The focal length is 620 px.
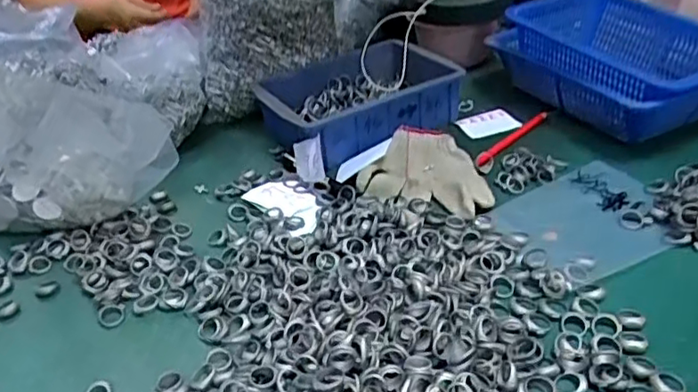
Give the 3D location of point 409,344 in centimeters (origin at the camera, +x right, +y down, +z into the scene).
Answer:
(4.8, 11.6, 48.4)

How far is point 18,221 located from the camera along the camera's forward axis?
27.99 inches

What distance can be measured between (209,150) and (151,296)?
1.043 feet

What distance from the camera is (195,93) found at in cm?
92.0

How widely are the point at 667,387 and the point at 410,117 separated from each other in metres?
0.470

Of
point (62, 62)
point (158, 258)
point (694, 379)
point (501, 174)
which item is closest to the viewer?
point (694, 379)

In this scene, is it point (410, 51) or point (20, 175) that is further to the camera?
point (410, 51)

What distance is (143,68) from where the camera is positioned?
0.901 metres

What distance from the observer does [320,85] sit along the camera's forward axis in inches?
36.89

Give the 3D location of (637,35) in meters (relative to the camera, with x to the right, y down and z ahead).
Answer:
(0.511, -0.284, 1.097)

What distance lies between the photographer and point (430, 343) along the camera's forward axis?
48.6 centimetres

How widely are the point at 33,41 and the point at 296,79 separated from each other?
37.8cm

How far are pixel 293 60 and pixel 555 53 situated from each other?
1.228ft

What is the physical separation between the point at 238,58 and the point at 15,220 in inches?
15.39

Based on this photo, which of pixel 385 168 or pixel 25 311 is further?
pixel 385 168

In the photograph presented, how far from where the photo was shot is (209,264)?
2.030ft

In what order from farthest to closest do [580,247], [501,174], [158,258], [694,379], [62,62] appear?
[62,62]
[501,174]
[158,258]
[580,247]
[694,379]

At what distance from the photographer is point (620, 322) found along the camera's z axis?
49.9 cm

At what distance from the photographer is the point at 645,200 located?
643 mm

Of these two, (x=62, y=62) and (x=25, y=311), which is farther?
(x=62, y=62)

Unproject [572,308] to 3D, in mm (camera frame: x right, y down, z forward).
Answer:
(187, 95, 521)

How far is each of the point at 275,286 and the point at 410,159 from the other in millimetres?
278

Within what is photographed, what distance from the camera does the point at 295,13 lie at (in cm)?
90.8
